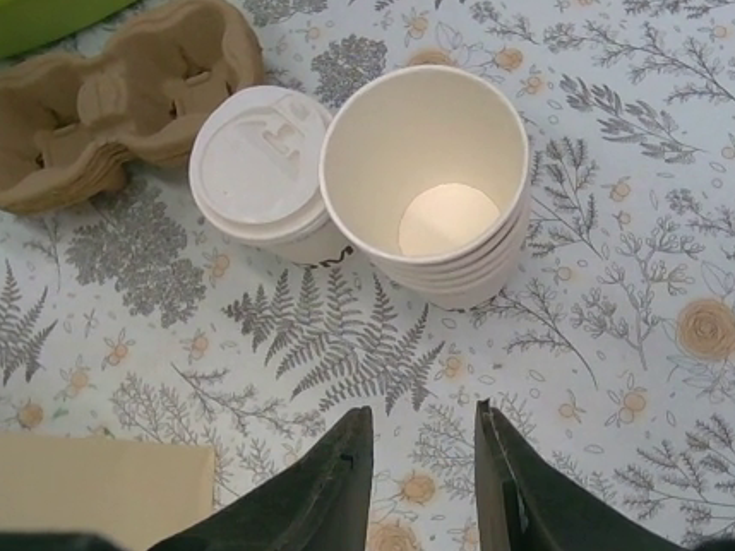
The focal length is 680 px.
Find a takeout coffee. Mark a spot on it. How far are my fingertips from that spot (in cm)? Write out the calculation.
Where the fingertips would meet: at (422, 422), depth ≈ 14.9 cm
Takeout coffee: at (261, 166), depth ≈ 35.9 cm
Forward = object depth - fingertip depth = 35.9 - 14.9 = 21.0 cm
Right of the fingertips ≈ -8.8 cm
Down from the fingertips ≈ -11.0 cm
Straight-line distance = √(forward² + right² + down²) = √(21.0² + (-8.8)² + (-11.0)²) = 25.3 cm
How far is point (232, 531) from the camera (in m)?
0.081
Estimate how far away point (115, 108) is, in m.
0.441
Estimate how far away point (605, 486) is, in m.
0.415
